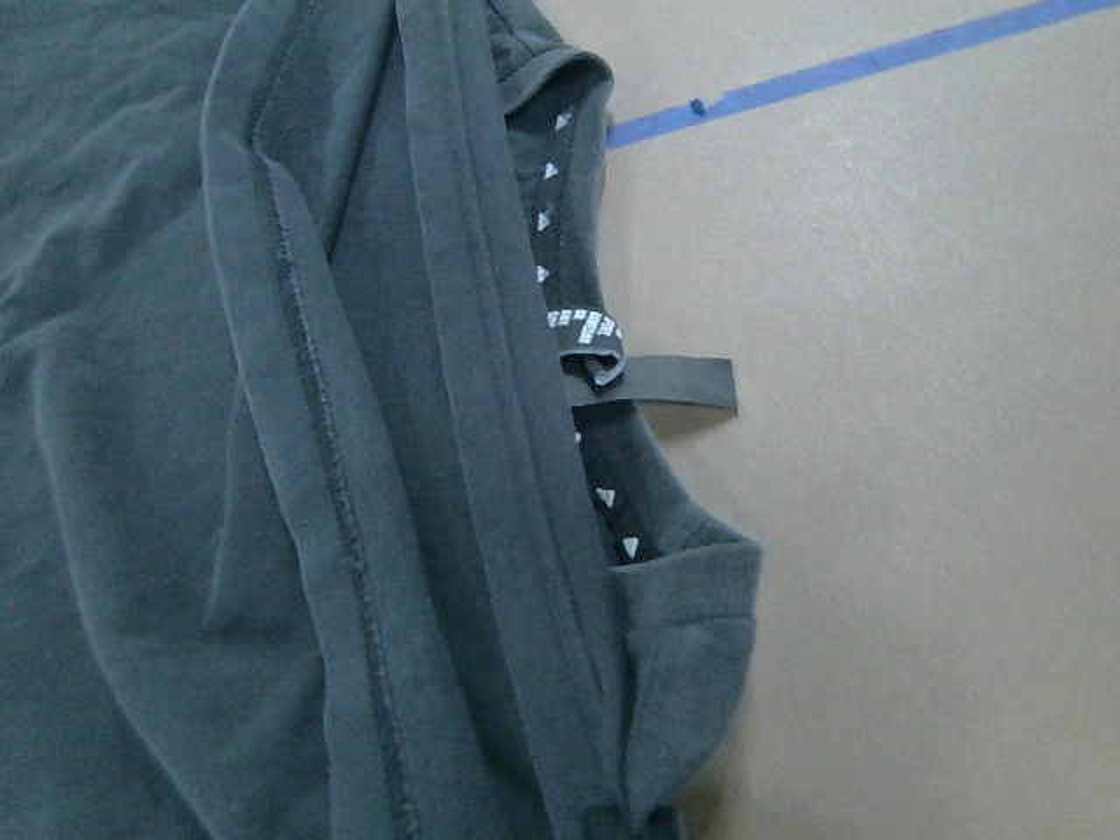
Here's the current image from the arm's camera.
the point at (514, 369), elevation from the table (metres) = 0.031
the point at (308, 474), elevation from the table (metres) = 0.020
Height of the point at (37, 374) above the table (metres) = 0.018
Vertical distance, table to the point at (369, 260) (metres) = 0.016
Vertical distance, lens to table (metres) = 0.202
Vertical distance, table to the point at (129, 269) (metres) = 0.015
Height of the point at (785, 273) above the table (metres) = 0.000
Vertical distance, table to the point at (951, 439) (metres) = 0.000
